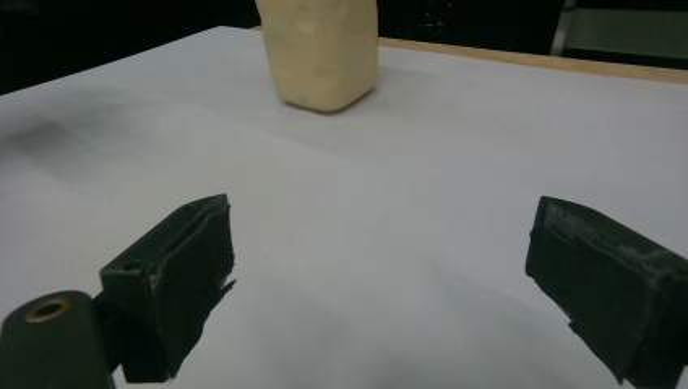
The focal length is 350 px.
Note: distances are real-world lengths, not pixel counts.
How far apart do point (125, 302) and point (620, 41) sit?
1.773 metres

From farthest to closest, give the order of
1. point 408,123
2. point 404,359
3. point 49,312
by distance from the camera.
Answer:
point 408,123 > point 404,359 > point 49,312

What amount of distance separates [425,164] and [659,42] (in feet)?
5.142

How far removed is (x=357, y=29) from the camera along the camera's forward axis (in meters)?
0.290

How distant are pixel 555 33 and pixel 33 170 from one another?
1.697 meters

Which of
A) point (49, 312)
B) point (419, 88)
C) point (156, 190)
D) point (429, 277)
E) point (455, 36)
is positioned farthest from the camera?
point (455, 36)

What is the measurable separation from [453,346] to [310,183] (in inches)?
5.41

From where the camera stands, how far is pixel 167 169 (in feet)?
0.899

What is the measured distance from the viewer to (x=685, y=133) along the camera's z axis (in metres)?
0.246

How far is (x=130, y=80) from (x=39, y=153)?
0.173 meters

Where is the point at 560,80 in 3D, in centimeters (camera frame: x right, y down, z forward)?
(20.8, -10.9, 33.6)

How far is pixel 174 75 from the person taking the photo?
1.471 ft

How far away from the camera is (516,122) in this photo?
0.281 m

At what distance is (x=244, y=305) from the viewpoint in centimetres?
17.1

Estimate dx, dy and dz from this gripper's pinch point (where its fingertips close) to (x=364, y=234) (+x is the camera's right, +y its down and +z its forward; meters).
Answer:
(0.003, 0.016, 0.088)

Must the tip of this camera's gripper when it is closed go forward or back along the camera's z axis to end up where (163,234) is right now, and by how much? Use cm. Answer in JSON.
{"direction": "back", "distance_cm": 4.1}

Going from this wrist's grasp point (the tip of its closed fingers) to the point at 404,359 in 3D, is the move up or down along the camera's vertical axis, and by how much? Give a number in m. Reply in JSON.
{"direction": "down", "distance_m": 0.061}

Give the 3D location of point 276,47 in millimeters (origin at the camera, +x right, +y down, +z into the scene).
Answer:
(-57, -126, 303)

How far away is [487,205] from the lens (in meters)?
0.210

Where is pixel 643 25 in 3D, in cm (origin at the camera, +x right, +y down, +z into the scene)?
(107.8, -60.8, 126.1)

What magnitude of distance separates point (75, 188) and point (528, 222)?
1.028 ft

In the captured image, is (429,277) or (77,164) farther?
(77,164)

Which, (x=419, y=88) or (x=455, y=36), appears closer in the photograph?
(x=419, y=88)

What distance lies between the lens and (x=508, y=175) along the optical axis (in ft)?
0.749

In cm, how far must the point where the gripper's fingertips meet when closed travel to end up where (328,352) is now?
7.2

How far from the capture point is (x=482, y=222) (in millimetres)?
198

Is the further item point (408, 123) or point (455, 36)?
point (455, 36)
